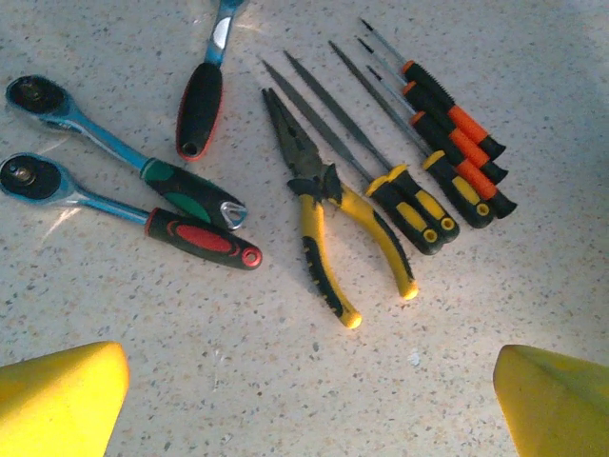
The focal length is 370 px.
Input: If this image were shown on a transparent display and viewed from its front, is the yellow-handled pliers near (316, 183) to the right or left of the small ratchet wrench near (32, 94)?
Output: Right.
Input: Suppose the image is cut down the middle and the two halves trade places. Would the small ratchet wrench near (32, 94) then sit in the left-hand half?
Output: No.
